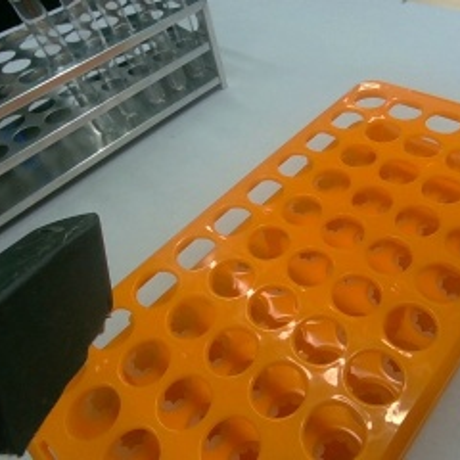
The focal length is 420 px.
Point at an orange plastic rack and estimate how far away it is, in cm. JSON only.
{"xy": [307, 307], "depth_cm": 15.5}
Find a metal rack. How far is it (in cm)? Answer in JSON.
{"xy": [8, 102], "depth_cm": 24.1}
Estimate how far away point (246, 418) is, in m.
0.133
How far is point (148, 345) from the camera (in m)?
0.156
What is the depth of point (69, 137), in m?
0.286
